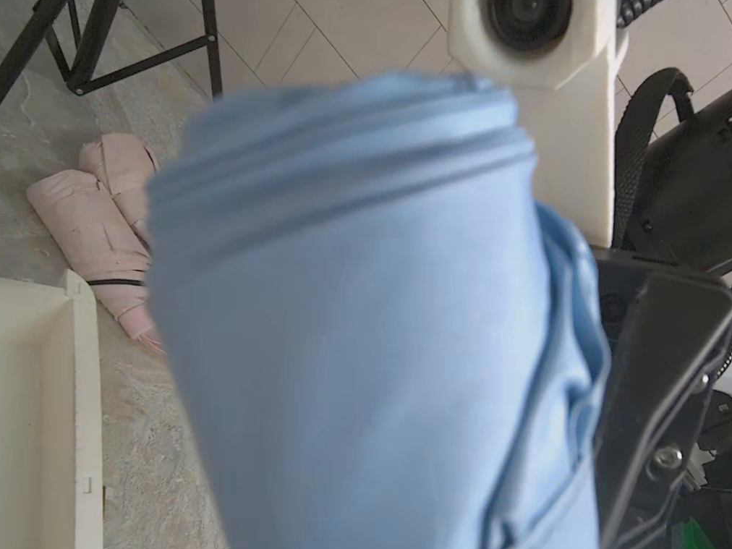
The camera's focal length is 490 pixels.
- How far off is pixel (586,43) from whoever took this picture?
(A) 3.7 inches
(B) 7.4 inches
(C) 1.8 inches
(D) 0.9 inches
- A
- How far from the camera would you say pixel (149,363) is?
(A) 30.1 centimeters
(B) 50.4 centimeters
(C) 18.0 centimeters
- B
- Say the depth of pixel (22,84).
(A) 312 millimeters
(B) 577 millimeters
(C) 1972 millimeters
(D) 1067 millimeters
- B
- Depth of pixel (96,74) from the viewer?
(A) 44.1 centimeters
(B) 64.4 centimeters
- B
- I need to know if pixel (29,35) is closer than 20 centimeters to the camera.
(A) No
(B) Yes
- A
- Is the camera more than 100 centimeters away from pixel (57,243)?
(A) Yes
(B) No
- B
